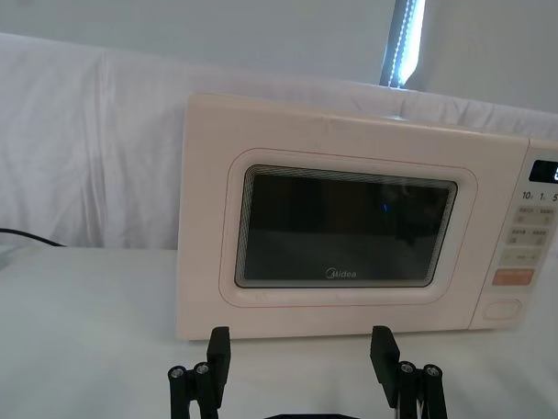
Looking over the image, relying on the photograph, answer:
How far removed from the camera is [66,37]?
2.429ft

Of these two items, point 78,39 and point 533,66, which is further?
point 533,66

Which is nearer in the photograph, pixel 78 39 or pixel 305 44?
pixel 78 39

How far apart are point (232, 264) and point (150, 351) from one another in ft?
0.407

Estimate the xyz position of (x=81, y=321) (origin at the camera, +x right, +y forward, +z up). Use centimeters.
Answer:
(-21.8, 39.7, -12.3)

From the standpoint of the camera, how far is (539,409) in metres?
0.348

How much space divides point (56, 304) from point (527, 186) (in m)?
0.549

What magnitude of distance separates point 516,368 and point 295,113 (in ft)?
1.231

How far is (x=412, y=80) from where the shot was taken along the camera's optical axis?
934 mm

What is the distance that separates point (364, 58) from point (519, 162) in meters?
0.607

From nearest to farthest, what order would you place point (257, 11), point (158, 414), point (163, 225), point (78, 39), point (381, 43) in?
point (158, 414), point (163, 225), point (78, 39), point (257, 11), point (381, 43)

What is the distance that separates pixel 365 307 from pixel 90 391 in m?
0.278

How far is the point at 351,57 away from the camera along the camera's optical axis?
0.888m

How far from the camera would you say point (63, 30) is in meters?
0.738

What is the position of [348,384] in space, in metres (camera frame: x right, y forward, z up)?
(0.067, 0.349, -0.170)

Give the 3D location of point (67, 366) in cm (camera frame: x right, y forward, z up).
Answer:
(-19.5, 33.1, -14.4)

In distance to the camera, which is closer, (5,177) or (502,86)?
(5,177)

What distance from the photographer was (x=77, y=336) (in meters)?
0.372

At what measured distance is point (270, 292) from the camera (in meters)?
0.370

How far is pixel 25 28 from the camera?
2.381 ft

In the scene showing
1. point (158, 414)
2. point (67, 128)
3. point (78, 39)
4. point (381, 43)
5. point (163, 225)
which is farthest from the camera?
point (381, 43)

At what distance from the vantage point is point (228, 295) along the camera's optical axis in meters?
0.360

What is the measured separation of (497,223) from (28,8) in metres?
0.904
